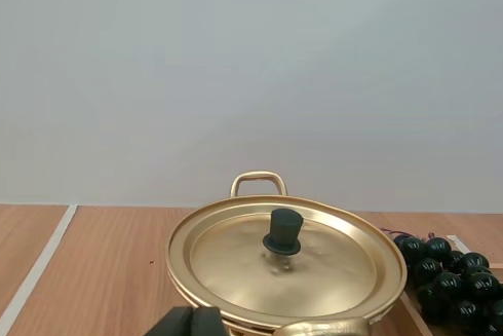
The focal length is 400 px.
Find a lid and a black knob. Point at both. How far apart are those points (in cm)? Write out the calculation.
Lid: at (282, 259), depth ≈ 27.5 cm
Black knob: at (286, 221), depth ≈ 27.5 cm
Gap across the image ≈ 2.6 cm
Depth gap = 27.5 - 27.5 = 0.0 cm
Distance = √(gap across the image² + depth gap²) = √(2.6² + 0.0²) = 2.6 cm
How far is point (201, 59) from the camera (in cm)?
40.8
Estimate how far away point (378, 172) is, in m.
0.49
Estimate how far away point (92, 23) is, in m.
0.38
